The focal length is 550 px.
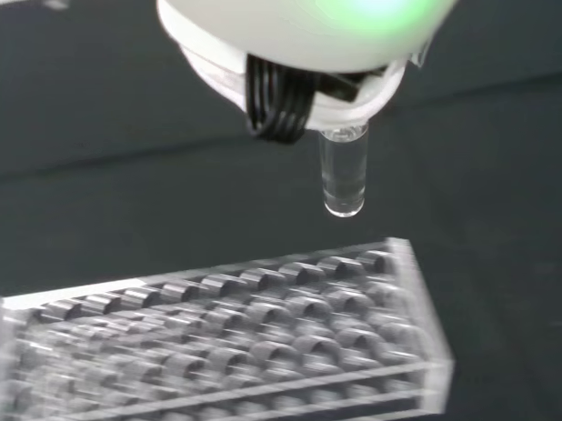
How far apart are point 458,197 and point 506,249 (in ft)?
0.191

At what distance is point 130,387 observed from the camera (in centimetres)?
36.8

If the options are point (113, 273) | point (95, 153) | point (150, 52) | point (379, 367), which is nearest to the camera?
point (379, 367)

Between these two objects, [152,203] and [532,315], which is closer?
[532,315]

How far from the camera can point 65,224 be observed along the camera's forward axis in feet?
1.535

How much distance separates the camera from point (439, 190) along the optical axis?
460 mm

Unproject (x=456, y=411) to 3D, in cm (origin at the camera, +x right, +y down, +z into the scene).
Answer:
(10.8, 12.4, 34.5)

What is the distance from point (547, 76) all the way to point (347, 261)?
29.8 cm

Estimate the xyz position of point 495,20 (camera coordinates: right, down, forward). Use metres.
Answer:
(0.232, -0.206, 0.609)

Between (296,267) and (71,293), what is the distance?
159mm

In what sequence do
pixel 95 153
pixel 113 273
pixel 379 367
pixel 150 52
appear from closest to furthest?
pixel 379 367 < pixel 113 273 < pixel 95 153 < pixel 150 52

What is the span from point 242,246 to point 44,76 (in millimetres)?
325

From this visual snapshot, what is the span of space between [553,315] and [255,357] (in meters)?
0.204

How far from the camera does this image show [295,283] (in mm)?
409

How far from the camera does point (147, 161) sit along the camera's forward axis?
1.668ft

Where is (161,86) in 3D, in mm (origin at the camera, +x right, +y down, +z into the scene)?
(-124, -128, 577)

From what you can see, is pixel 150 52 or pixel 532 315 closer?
pixel 532 315

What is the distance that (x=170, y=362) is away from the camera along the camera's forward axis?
378 mm

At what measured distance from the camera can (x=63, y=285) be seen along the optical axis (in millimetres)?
430

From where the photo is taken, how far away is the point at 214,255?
0.436 m

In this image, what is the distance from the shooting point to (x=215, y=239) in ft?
1.463

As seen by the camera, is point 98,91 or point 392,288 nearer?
point 392,288

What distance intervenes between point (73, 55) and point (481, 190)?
45.7 cm
